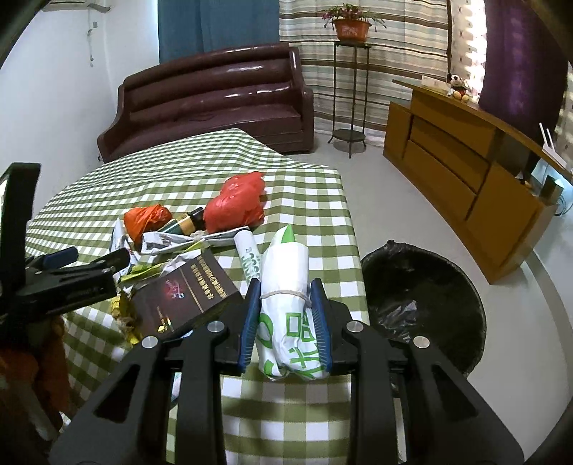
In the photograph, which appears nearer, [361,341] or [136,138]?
[361,341]

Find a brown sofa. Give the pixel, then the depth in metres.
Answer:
[214, 100], 1.654 metres

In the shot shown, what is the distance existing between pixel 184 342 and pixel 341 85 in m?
2.073

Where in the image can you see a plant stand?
(349, 89)

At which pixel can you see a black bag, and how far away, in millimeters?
(423, 297), 311 millimeters

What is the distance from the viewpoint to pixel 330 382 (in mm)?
122

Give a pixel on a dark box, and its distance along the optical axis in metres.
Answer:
(186, 293), 0.155 metres

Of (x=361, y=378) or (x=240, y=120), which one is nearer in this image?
(x=361, y=378)

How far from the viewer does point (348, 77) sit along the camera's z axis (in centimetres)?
150.9

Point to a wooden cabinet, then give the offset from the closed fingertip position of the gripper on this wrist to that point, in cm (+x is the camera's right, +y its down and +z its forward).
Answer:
(465, 171), offset (91.6, -34.0, 69.7)

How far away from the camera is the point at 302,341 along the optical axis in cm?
9.1

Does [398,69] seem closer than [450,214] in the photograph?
No

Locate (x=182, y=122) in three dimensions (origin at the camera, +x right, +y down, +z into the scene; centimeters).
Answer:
(-90.7, -94.0, 159.0)

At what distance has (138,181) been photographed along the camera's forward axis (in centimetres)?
34.7

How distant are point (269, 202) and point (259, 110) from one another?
1677 millimetres

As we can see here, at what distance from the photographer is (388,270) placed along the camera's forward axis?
31.5cm

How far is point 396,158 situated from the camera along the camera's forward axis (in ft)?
4.885

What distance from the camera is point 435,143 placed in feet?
3.310

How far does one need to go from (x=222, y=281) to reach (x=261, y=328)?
0.245 feet

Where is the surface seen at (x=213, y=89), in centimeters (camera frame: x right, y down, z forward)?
(-69.4, -133.7, 168.6)

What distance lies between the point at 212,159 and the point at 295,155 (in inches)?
54.51

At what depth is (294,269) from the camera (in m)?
0.115
